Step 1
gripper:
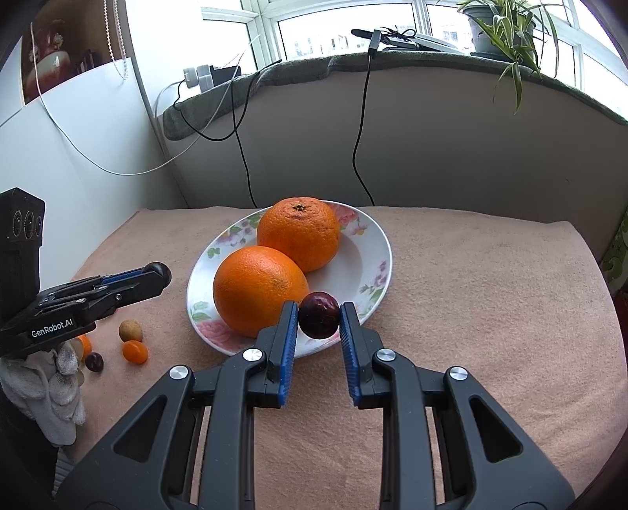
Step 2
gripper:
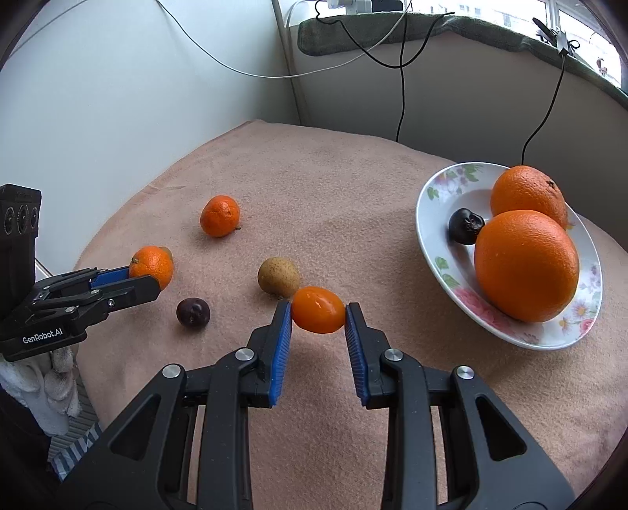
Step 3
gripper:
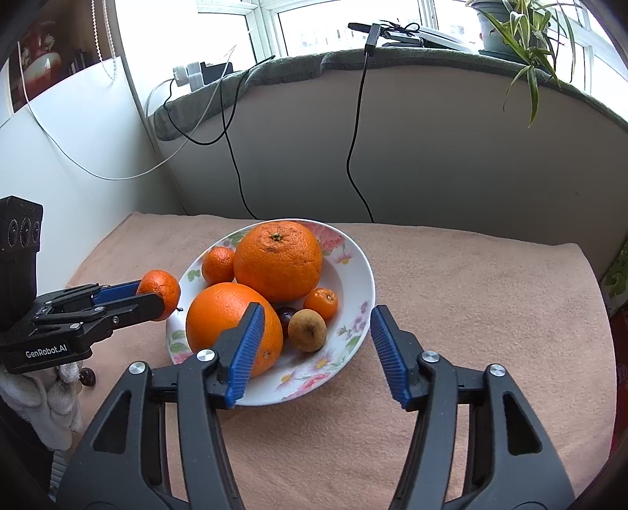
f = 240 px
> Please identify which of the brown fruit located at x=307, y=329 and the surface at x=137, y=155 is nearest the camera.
the brown fruit located at x=307, y=329
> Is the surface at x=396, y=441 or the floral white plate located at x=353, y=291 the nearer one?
the surface at x=396, y=441
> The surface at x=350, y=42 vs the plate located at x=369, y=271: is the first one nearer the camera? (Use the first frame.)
no
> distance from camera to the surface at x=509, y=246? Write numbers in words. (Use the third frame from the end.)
twenty centimetres
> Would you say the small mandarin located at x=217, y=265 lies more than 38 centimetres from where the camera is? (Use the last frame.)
no
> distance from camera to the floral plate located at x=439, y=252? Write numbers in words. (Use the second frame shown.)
fourteen centimetres
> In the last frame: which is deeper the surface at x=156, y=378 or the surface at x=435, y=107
the surface at x=435, y=107
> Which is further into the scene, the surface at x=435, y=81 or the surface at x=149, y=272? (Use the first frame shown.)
the surface at x=435, y=81
